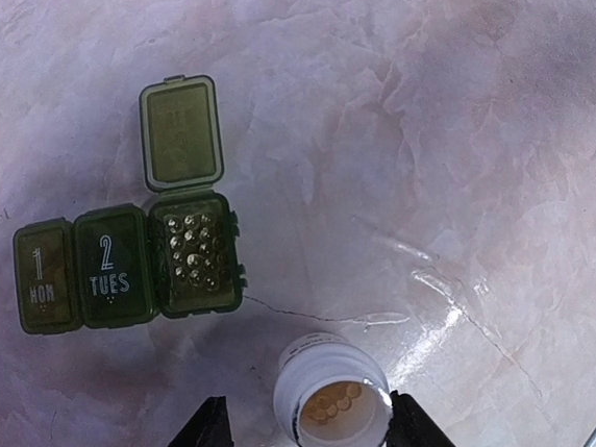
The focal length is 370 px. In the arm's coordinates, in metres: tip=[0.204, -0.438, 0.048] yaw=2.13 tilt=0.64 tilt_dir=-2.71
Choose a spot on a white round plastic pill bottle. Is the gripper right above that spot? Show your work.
White round plastic pill bottle: pixel (331, 401)
Going straight down, the gripper lands at: (309, 413)
Error right in the image ≈ 0.005 m
Error up in the image ≈ 0.006 m
Image right, in the arm's axes = (cos(yaw), sin(yaw)) = (cos(2.13), sin(2.13)) = (-0.531, 0.848)
Image up, in the arm's axes = (-sin(yaw), cos(yaw)) = (-0.848, -0.531)
Move = error right × image right + error up × image up = 0.005 × (-0.531, 0.848) + 0.006 × (-0.848, -0.531) = (-0.008, 0.001) m
Goal = tip + move = (0.204, -0.438) + (-0.008, 0.001) = (0.196, -0.437) m
Length of the move = √((-0.008)² + 0.001²) = 0.008 m
Lined up (within 0.02 m)? 0.008 < 0.02, so yes
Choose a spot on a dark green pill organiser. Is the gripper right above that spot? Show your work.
Dark green pill organiser: pixel (121, 267)
Going straight down, the gripper lands at: (309, 413)
Error right in the image ≈ -0.060 m
Error up in the image ≈ 0.042 m
Image right, in the arm's axes = (cos(yaw), sin(yaw)) = (cos(2.13), sin(2.13)) = (-0.531, 0.848)
Image up, in the arm's axes = (-sin(yaw), cos(yaw)) = (-0.848, -0.531)
Move = error right × image right + error up × image up = -0.060 × (-0.531, 0.848) + 0.042 × (-0.848, -0.531) = (-0.004, -0.073) m
Goal = tip + move = (0.204, -0.438) + (-0.004, -0.073) = (0.200, -0.511) m
Length of the move = √((-0.004)² + (-0.073)²) = 0.073 m
Lined up (within 0.02 m)? 0.073 ≥ 0.02, so no
